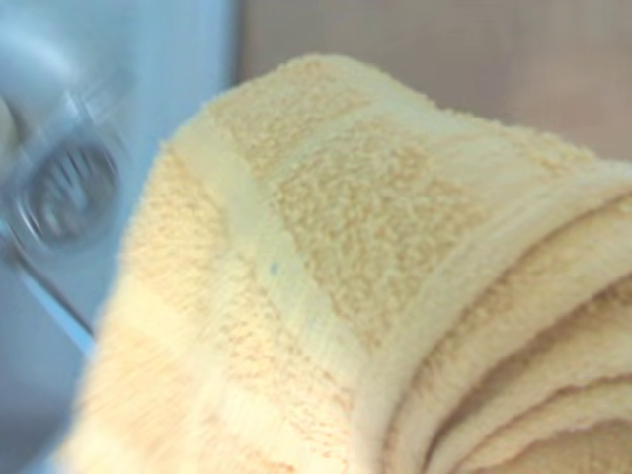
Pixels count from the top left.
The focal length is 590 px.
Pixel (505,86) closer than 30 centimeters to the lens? Yes.
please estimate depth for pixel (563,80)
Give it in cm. About 21.1 centimeters.
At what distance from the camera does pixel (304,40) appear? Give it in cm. About 23.8 centimeters.
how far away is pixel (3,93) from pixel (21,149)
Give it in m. About 0.030 meters.
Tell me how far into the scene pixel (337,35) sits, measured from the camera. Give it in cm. About 23.4 centimeters.
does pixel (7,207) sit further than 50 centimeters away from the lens No.
